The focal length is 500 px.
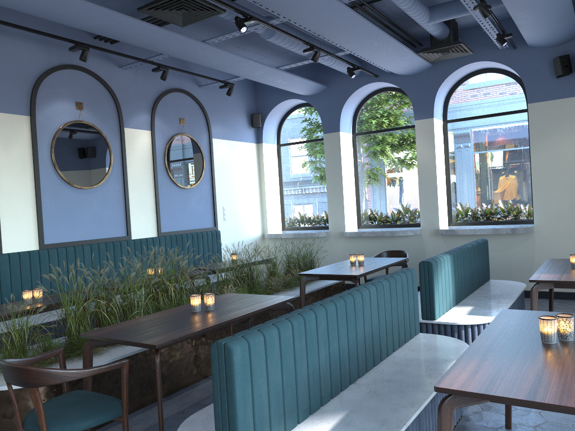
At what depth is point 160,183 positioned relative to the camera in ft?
23.9

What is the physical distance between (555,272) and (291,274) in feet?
9.38

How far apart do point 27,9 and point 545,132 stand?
20.6ft

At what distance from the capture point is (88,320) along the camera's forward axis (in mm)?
3894

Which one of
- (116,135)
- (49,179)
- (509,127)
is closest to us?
(49,179)

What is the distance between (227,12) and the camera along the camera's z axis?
537cm

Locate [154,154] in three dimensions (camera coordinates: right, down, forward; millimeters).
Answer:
(-1917, -880, 7189)

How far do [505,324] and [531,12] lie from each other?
4020 millimetres

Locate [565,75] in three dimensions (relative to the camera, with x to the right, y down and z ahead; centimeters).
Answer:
(365, -184, 654)

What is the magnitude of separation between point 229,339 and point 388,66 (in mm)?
6015

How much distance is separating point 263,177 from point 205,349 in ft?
17.4

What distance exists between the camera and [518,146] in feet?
24.2

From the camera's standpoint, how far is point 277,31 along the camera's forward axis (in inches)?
221

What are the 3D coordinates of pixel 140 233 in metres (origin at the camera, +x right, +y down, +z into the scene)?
(-2.06, 0.25, 6.94)

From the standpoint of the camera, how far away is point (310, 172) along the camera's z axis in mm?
9329

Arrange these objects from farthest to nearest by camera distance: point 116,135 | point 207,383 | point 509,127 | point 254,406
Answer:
point 509,127 → point 116,135 → point 207,383 → point 254,406

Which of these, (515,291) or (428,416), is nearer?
(428,416)

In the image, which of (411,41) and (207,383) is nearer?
(207,383)

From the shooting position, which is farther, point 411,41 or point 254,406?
point 411,41

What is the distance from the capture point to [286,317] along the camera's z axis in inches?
92.9

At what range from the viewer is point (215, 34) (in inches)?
270

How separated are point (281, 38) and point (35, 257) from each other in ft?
12.8

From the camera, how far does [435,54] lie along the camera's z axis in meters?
6.86
